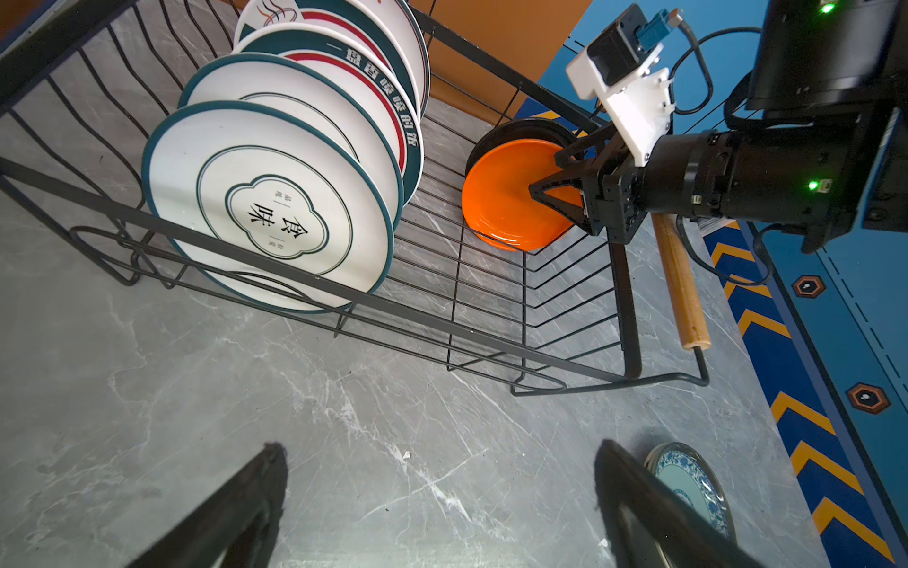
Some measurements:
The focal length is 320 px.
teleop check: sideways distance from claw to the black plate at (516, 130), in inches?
From here, 3.6 inches to the right.
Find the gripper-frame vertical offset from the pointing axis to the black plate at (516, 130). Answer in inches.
The gripper should go 2.6 inches up.
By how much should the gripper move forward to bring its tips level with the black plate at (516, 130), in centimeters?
The black plate at (516, 130) is 34.1 centimeters ahead.
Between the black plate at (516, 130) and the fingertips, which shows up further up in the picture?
The black plate at (516, 130) is further up in the picture.
